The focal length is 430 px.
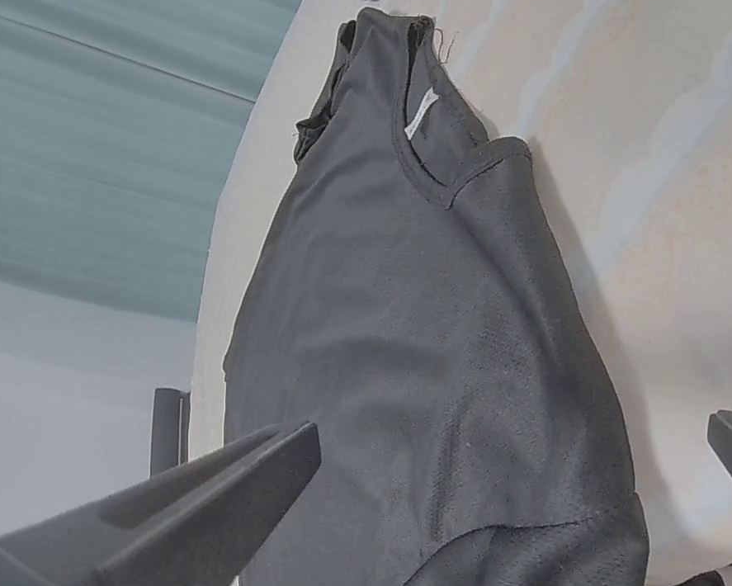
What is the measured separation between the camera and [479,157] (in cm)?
16.8

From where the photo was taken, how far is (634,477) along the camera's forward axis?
0.344 feet

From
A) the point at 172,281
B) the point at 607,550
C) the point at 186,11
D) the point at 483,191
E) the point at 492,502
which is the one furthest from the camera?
the point at 172,281

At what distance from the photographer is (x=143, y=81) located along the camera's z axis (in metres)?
1.61

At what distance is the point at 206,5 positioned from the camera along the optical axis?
1.42 m

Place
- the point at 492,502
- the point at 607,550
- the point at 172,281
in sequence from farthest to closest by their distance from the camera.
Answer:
the point at 172,281 → the point at 492,502 → the point at 607,550

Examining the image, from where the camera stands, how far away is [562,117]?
0.14 metres

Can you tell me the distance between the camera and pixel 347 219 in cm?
33.0

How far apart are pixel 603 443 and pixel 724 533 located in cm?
4.2

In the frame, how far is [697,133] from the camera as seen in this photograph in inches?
3.54

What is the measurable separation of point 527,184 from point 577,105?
0.04 meters

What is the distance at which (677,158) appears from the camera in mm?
96

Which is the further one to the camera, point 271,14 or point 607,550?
point 271,14

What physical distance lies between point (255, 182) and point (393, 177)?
672 millimetres

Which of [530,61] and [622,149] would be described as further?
[530,61]

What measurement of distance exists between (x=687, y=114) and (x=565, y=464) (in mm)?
111

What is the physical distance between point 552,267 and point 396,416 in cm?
12.2

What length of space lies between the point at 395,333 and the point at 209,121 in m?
1.88

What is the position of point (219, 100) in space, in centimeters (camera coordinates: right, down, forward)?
(-65.4, -77.3, 173.0)

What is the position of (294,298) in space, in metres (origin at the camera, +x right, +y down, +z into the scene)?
(-0.067, 0.006, 0.415)

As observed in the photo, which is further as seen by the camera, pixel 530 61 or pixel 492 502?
pixel 530 61

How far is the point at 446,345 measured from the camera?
18.5 centimetres

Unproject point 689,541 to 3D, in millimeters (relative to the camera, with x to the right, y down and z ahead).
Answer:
(81, 73, 89)
